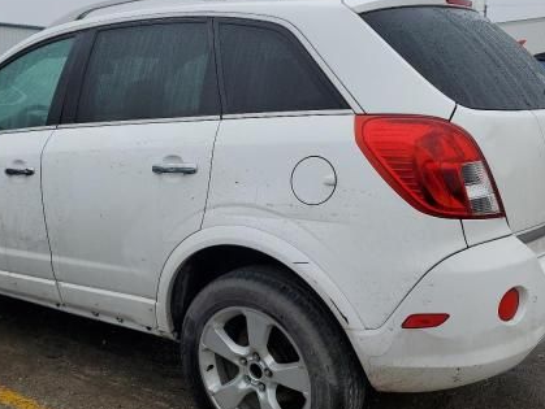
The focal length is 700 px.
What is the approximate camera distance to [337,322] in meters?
2.49

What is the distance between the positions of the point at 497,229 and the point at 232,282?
97 cm

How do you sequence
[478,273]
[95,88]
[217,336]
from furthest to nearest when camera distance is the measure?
[95,88] → [217,336] → [478,273]

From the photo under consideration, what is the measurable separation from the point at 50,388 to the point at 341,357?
5.54 feet

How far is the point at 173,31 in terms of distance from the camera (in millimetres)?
3016

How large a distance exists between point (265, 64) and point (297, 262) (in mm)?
794

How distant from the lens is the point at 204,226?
2.67 metres

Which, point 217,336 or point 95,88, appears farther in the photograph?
point 95,88

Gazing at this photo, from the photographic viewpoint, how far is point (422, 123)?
7.61 ft

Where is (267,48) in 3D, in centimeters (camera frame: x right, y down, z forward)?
(-2, -60, 269)

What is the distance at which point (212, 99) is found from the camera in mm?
2783

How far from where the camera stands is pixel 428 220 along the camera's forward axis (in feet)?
7.43

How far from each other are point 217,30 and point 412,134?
100cm

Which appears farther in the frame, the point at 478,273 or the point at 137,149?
the point at 137,149

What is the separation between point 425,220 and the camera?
2266 millimetres

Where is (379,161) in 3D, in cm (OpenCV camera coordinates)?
(35, -14, 230)

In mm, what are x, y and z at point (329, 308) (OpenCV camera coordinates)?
(198, 362, 2432)

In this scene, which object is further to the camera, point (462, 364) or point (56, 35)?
point (56, 35)

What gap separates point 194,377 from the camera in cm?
283

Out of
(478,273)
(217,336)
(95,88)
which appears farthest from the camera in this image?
(95,88)

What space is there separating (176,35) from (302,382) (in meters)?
1.55

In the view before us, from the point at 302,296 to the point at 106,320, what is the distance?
3.85 ft

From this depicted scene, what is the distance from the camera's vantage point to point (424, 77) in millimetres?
2435
